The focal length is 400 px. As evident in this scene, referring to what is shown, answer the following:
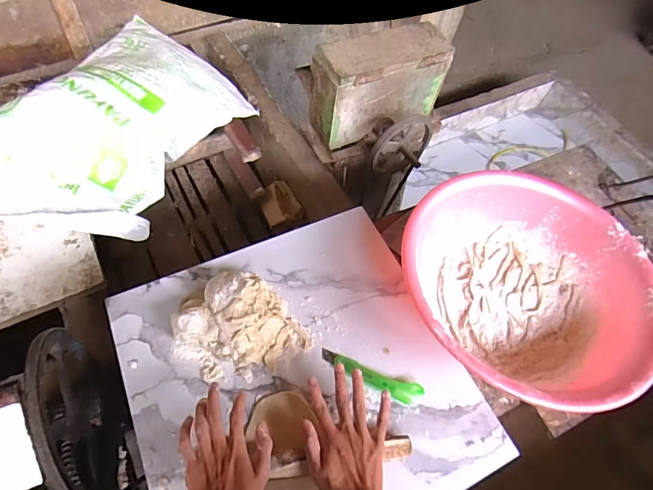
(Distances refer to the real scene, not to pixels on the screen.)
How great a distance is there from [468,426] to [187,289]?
0.503 m

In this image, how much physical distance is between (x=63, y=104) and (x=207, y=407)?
78.0cm

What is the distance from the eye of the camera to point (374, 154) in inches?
41.16

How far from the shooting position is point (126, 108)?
3.071 feet

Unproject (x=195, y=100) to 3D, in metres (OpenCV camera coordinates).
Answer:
(-0.335, -0.369, 1.031)

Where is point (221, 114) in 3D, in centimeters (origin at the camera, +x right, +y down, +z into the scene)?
(-28.0, -34.9, 107.8)

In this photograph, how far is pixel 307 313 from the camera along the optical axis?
0.680 m

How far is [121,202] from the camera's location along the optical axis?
940mm

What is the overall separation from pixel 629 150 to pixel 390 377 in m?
1.934

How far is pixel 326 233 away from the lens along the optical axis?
2.491ft

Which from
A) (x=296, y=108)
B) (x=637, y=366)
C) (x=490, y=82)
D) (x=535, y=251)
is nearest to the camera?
(x=637, y=366)

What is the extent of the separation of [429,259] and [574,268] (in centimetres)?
27.3

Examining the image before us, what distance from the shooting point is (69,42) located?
4.059 ft

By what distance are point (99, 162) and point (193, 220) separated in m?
0.307

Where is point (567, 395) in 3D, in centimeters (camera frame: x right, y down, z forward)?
(33.5, 21.0, 56.1)

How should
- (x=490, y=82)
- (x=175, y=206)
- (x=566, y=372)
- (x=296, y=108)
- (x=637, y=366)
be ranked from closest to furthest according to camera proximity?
(x=637, y=366)
(x=566, y=372)
(x=175, y=206)
(x=296, y=108)
(x=490, y=82)

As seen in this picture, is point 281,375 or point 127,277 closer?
point 281,375

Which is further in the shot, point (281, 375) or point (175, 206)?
point (175, 206)

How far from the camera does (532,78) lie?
214.4 centimetres

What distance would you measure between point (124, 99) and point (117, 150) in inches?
4.64

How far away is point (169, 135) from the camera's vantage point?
100.0cm

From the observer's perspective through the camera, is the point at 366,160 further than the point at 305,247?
Yes

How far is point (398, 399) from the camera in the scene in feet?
2.017
